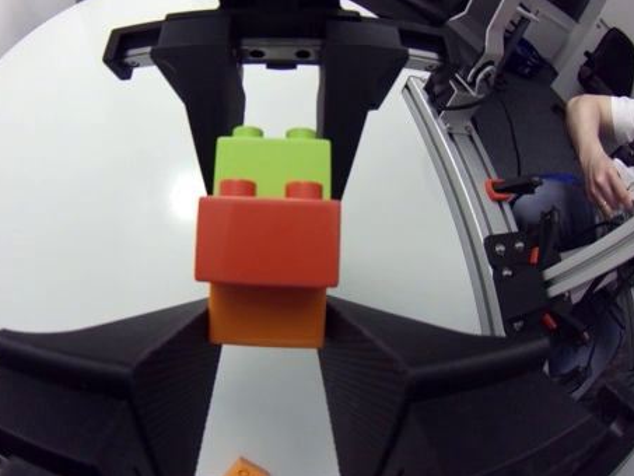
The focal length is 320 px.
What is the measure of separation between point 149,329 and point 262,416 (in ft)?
0.818

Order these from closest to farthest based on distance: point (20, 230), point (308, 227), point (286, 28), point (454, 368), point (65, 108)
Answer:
1. point (454, 368)
2. point (308, 227)
3. point (286, 28)
4. point (20, 230)
5. point (65, 108)

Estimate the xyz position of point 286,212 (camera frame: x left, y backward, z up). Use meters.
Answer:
(0.007, -0.068, 0.006)

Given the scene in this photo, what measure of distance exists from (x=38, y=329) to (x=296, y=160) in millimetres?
342

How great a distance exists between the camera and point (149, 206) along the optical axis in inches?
12.30

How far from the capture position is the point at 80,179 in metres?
0.305

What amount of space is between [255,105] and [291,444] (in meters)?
0.406

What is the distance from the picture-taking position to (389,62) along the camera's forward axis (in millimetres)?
98

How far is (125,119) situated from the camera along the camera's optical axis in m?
0.350

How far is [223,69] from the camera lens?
0.096 meters

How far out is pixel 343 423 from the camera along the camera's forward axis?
0.068 metres

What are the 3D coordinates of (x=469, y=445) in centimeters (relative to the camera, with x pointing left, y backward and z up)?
(-2.2, -3.3, -2.8)

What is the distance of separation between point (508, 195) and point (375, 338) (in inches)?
15.89

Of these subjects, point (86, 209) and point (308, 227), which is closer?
point (308, 227)

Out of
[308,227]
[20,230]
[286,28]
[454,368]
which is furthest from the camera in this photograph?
[20,230]

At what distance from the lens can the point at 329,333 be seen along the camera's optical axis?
9.1 centimetres

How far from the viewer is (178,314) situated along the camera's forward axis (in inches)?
2.90

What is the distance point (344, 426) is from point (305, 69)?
49.3 centimetres

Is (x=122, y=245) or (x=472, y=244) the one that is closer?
(x=122, y=245)

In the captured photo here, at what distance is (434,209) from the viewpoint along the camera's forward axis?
39.0 centimetres

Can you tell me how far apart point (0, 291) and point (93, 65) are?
0.400 metres

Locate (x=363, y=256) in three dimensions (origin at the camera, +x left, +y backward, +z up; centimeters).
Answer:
(-5.0, -34.3, -2.1)

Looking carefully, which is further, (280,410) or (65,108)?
(65,108)
